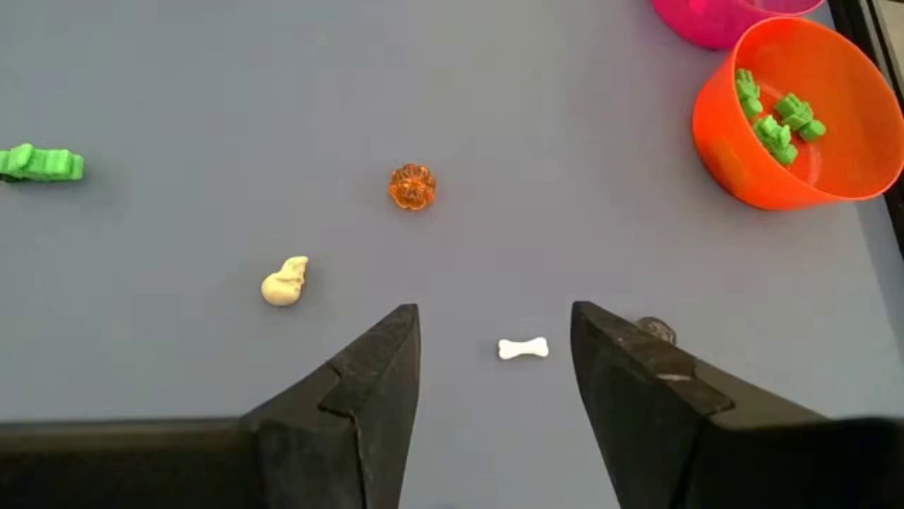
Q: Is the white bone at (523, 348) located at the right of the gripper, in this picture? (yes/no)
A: Yes
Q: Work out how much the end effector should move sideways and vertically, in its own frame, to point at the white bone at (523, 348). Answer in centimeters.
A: 2.5 cm right / 6.6 cm down
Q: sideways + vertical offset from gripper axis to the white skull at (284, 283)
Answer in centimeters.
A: 8.2 cm left / 2.6 cm down
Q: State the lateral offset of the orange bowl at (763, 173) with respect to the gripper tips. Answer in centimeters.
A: 16.2 cm right
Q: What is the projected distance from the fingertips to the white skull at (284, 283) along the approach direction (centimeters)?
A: 8.5 cm
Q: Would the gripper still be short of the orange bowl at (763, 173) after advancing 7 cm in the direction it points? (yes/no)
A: Yes
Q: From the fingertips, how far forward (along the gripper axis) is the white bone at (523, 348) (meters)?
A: 0.096 m
